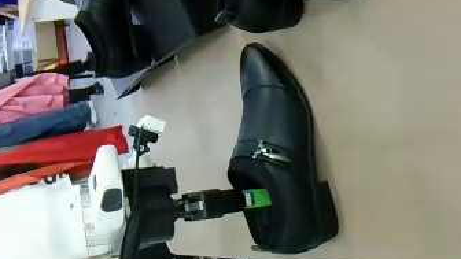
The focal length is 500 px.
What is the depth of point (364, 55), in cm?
51.0
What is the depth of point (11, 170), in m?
1.863
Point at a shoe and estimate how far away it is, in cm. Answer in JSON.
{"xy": [273, 159], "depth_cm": 57.0}
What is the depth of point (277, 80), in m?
0.606
